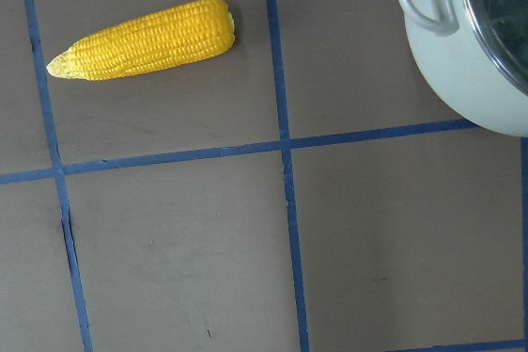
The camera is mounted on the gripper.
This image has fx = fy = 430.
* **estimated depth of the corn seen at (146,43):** 0.394 m
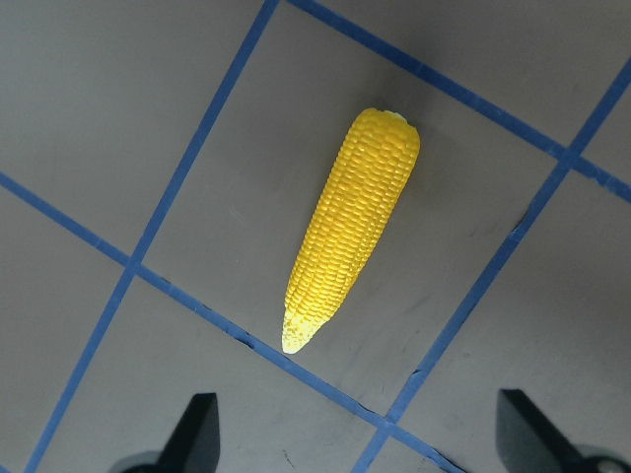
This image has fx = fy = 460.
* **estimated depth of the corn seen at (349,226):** 0.297 m
